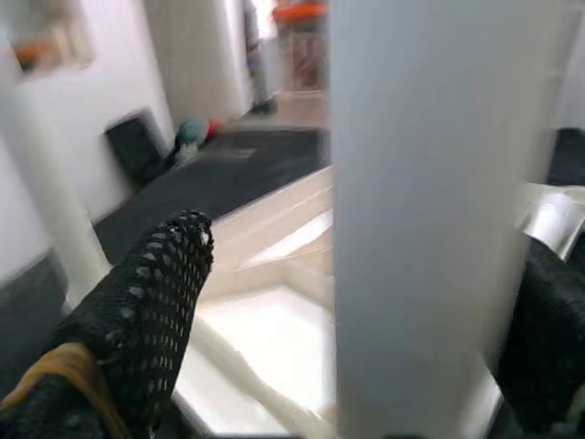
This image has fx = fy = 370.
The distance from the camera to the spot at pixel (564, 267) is 7cm.
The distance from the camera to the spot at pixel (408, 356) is 6cm.
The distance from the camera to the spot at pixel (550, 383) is 6cm.
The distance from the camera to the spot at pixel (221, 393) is 27cm.
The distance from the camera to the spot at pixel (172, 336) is 7cm.
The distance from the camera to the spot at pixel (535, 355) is 6cm.
